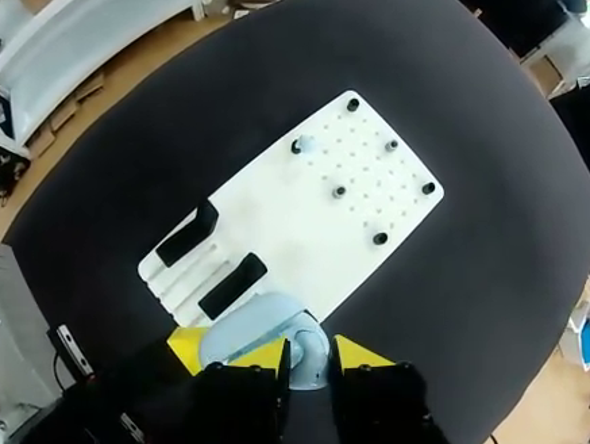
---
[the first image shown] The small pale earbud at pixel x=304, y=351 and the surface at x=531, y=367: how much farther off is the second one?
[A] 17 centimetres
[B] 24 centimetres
A
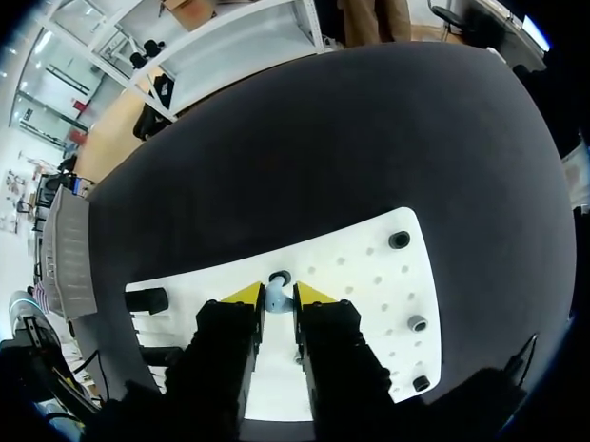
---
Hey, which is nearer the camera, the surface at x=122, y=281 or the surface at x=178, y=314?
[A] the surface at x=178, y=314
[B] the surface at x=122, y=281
A
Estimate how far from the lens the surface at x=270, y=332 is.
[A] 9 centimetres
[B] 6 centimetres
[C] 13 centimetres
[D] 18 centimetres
C
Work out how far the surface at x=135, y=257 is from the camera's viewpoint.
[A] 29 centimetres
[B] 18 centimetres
B
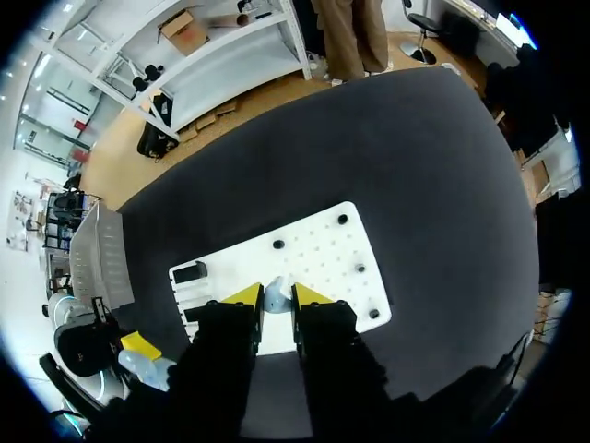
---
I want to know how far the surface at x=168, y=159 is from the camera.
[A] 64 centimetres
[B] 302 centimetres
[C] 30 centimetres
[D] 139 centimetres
D
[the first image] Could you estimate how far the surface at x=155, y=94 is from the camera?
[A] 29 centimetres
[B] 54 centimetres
A
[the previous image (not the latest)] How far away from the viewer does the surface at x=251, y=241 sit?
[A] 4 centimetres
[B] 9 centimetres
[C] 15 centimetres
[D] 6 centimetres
C
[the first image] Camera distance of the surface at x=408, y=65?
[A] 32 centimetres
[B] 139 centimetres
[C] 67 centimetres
A
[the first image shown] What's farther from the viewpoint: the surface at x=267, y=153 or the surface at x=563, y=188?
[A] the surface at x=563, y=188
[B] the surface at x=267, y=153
A
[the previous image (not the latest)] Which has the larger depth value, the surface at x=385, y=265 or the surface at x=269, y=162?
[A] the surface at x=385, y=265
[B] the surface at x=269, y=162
B
